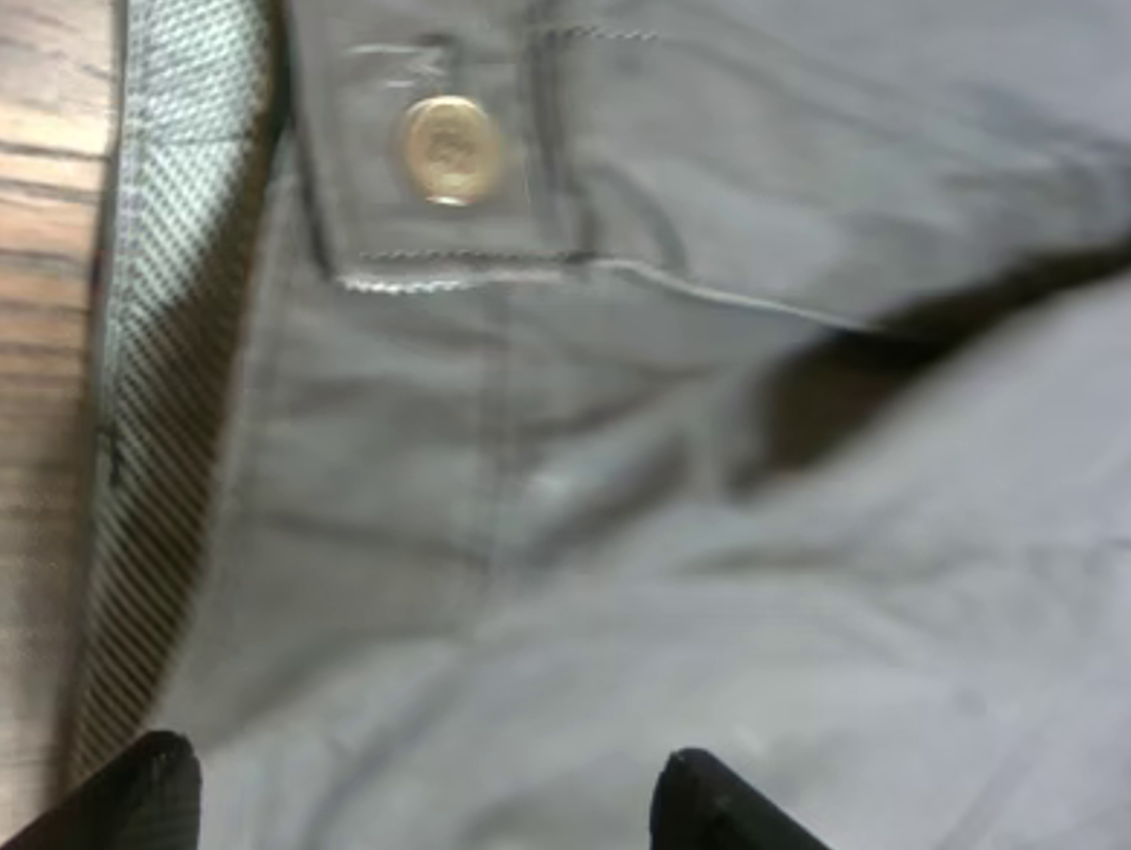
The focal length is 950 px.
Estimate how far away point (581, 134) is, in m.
0.16
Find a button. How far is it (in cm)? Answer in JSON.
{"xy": [442, 152], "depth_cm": 14.9}
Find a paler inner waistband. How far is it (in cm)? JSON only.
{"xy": [178, 361], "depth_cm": 14.3}
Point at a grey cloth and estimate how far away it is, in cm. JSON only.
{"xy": [720, 564], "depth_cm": 19.9}
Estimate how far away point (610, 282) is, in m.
0.17
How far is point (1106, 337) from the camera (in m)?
0.24
